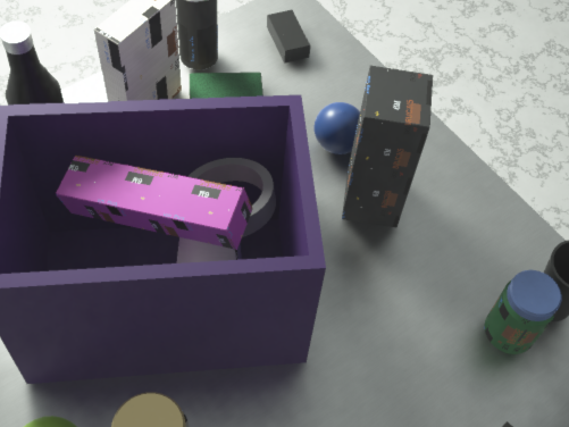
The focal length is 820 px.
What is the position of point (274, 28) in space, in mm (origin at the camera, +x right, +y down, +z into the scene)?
(-14, -259, 1146)

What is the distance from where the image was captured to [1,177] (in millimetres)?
756

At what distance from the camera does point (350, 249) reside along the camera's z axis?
990 millimetres

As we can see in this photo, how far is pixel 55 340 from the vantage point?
0.793 metres

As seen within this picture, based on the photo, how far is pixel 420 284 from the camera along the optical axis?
3.179 feet

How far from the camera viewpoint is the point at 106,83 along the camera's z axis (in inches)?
39.60

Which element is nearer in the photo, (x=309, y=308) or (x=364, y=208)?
(x=309, y=308)

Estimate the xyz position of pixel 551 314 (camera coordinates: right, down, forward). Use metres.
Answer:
(0.278, 0.105, 0.845)

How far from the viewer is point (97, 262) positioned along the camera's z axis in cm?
95.7

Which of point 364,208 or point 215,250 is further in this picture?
point 364,208

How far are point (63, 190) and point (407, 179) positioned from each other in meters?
0.375

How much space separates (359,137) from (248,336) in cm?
24.0

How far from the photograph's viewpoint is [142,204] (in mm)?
780

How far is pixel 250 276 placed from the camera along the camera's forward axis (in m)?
0.722

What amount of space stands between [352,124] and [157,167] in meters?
0.264

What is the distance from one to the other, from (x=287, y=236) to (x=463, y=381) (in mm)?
253
